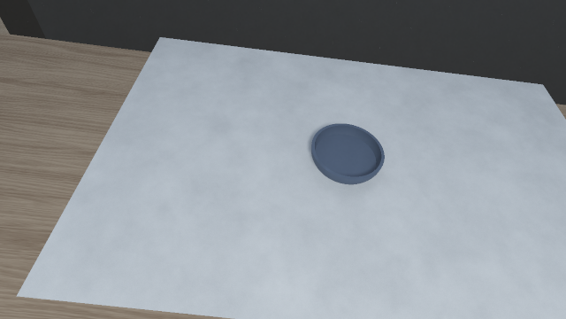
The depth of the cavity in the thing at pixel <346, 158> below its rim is 14 millimetres.
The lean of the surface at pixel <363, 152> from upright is 90 deg.
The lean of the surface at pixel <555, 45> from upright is 0 deg.
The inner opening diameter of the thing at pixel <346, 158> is 87 millimetres.
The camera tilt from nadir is 40 deg.
